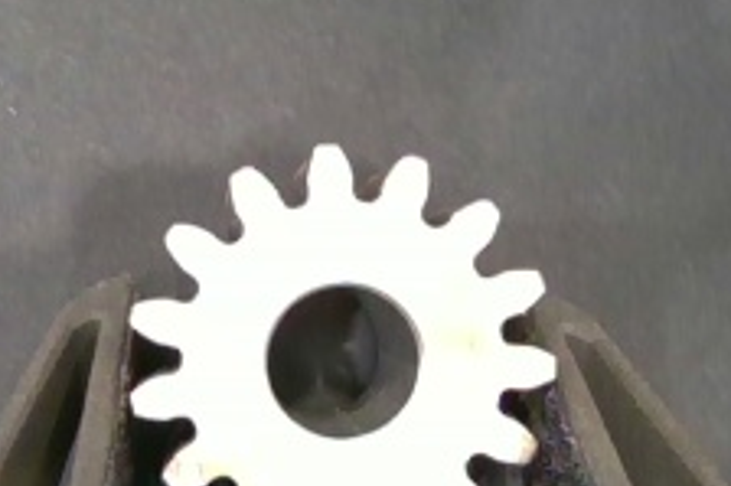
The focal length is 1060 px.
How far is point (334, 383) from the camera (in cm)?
12.5
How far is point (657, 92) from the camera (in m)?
0.129
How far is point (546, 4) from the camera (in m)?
0.127
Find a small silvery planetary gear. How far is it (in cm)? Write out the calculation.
Position in the image: (337, 262)
Edges: (181, 360), (553, 360)
Size in pixels = 553 - 181 = 372 px
Physical size ≈ 3.8 cm
Depth = focal length * physical size / size in pixels = 1060 * 3.8 / 372 = 10.8 cm
